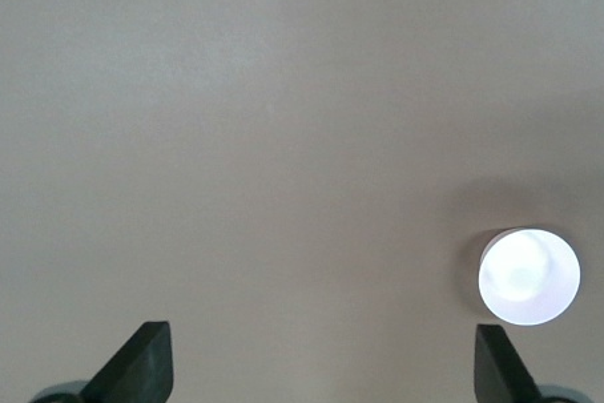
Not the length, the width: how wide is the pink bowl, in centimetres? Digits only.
12.3
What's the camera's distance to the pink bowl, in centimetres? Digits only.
63.9
